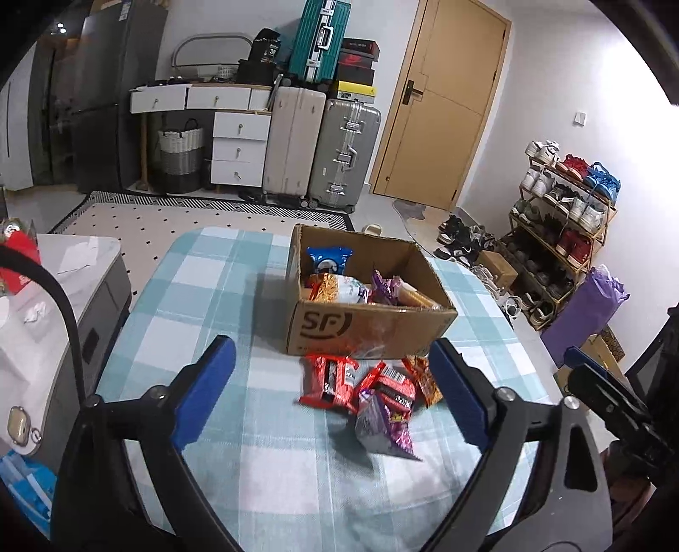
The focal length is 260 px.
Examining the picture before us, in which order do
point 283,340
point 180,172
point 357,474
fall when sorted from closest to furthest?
point 357,474
point 283,340
point 180,172

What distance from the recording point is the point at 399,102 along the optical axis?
2.134 metres

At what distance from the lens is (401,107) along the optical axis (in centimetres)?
216.7

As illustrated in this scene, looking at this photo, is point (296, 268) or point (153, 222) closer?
point (296, 268)

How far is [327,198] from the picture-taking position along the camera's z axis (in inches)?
82.08

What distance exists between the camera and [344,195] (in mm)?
2099

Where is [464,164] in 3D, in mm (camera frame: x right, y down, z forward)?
(1505, -1188, 2588)

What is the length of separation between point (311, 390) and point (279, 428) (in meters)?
0.067

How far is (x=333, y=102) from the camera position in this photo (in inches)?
63.97

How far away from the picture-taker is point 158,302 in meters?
0.371

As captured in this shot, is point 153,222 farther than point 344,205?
No

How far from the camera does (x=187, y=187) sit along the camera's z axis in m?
1.787

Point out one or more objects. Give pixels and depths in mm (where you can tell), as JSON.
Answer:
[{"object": "shoe rack", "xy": [565, 212]}, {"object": "checked tablecloth", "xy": [204, 306], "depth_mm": 397}, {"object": "door", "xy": [441, 102], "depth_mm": 2143}, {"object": "brown cardboard box", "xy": [374, 331], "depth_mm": 340}, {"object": "white side table", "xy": [64, 272]}, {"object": "purple packet", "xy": [384, 429], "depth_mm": 228}]

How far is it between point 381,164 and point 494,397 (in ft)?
8.942

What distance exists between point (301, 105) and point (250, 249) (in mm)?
1502

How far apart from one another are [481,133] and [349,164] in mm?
1758

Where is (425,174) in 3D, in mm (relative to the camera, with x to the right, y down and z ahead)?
(1004, -1020, 2634)

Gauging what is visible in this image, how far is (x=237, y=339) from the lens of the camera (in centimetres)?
36.7
